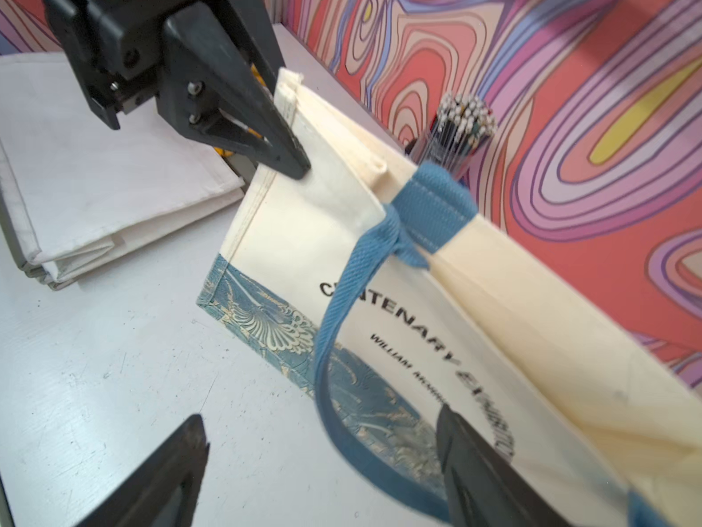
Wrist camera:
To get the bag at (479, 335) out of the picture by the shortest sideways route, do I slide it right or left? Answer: Right.
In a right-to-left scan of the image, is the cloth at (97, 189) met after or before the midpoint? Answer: After.
